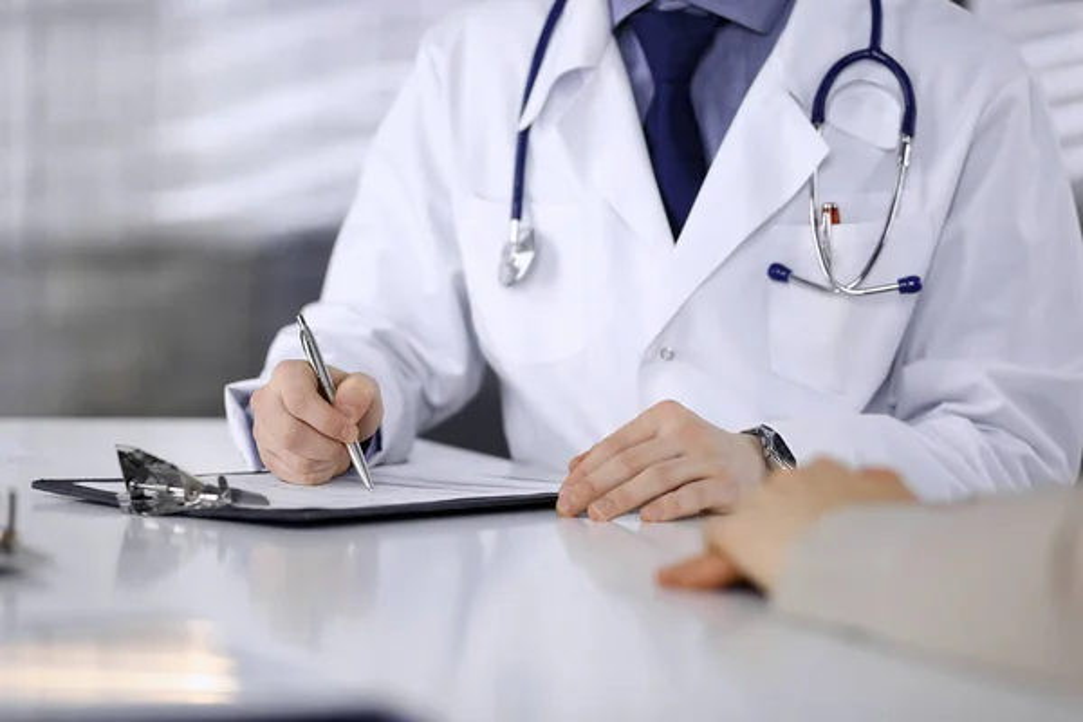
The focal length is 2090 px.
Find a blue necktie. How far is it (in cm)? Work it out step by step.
Location: (674, 103)
Opposite edges: (672, 11), (677, 237)
Apparent size = √((677 − 672)² + (237 − 11)²) = 226 px
Physical size ≈ 18.2 cm
Distance = focal length × physical size ÷ apparent size = 2090 × 18.2 ÷ 226 = 168.3 cm
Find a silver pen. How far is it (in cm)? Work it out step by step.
Location: (329, 396)
Opposite edges: (298, 314), (370, 490)
Apparent size = √((370 − 298)² + (490 − 314)²) = 190 px
Physical size ≈ 12.6 cm
Distance = focal length × physical size ÷ apparent size = 2090 × 12.6 ÷ 190 = 138.6 cm
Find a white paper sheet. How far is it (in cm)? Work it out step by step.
Location: (388, 490)
Opposite edges: (89, 486), (558, 482)
Apparent size = √((558 − 89)² + (486 − 482)²) = 469 px
Physical size ≈ 30.7 cm
Distance = focal length × physical size ÷ apparent size = 2090 × 30.7 ÷ 469 = 136.8 cm
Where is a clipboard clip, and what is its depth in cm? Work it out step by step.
Location: (172, 488)
Opposite edges: (121, 473), (268, 504)
Apparent size = √((268 − 121)² + (504 − 473)²) = 150 px
Physical size ≈ 9.0 cm
Distance = focal length × physical size ÷ apparent size = 2090 × 9.0 ÷ 150 = 125.4 cm
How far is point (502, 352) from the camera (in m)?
1.721
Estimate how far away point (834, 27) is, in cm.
167.9
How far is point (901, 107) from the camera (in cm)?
163.2
